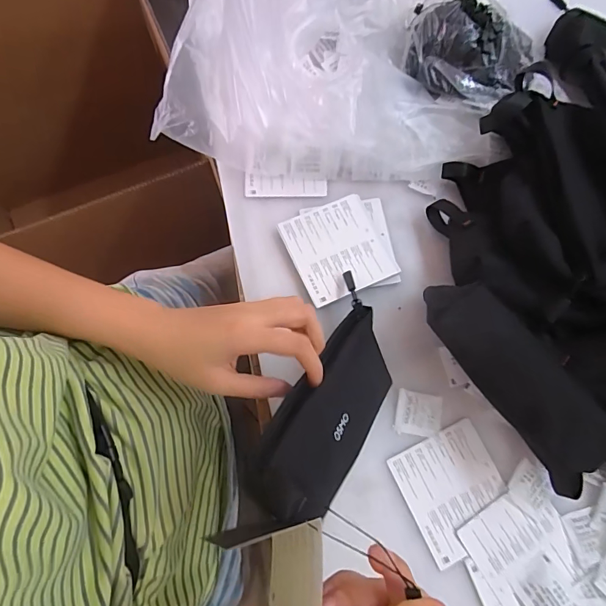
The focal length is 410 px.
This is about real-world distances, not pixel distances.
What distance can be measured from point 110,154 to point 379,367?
0.97 m

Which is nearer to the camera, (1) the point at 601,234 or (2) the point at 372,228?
(1) the point at 601,234

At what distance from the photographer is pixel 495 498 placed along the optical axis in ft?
1.20

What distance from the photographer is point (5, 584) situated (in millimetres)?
198

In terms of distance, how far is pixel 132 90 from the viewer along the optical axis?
925 millimetres

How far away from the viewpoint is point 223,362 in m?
0.30

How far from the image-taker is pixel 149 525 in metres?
0.30

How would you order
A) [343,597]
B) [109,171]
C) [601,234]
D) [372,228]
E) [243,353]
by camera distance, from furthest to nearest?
[109,171] > [372,228] > [601,234] > [243,353] > [343,597]

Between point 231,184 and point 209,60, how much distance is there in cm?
11.9

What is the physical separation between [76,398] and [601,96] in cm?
51.6

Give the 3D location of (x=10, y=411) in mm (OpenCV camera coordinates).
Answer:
(-158, 59, 220)

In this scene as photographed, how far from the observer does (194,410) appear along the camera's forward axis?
35.3 centimetres

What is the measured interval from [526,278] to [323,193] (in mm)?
220

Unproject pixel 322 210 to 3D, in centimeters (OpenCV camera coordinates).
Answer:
(2.1, -9.8, 43.0)

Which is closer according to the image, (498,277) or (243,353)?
(243,353)

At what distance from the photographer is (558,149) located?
15.07 inches

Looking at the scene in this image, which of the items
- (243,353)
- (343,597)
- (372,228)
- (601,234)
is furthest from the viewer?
(372,228)

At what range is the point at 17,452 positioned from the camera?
21.0cm

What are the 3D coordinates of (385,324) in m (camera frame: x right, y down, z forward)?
(0.082, 0.022, 0.406)

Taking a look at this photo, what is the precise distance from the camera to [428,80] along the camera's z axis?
45.7 cm

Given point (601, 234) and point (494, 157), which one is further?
point (494, 157)

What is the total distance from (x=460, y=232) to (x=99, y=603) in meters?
0.41

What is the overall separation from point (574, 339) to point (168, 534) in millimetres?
377
